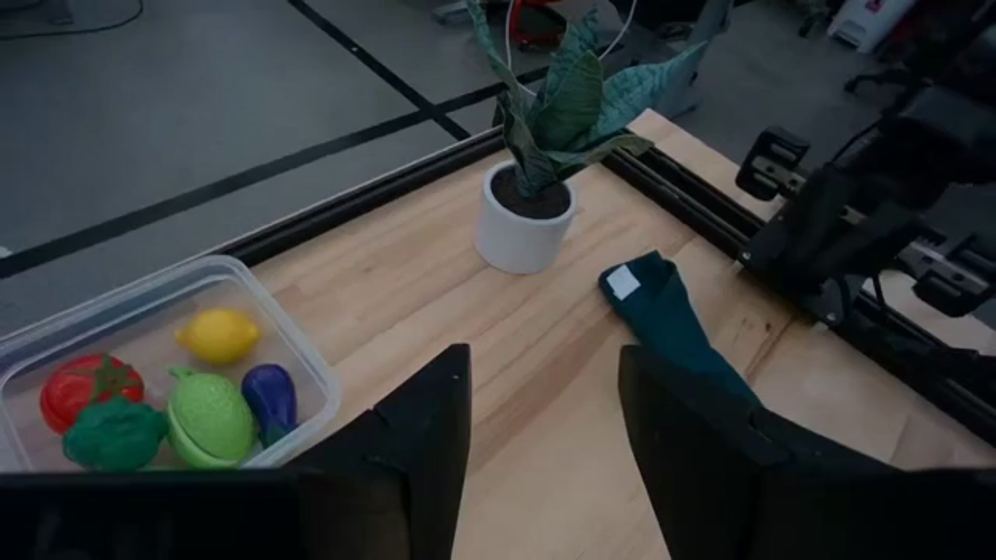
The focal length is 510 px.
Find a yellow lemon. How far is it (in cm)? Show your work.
Location: (220, 333)
Endpoints: (198, 314), (242, 358)
Apparent span = √((242 − 198)² + (358 − 314)²) = 62 px
Physical span ≈ 4.7 cm
Distance from the camera = focal length × physical span / apparent span = 510 × 4.7 / 62 = 38.7 cm
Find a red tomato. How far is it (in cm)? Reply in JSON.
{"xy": [92, 391], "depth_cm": 32.5}
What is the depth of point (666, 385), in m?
0.083
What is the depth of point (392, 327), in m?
0.459
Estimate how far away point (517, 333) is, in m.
0.482
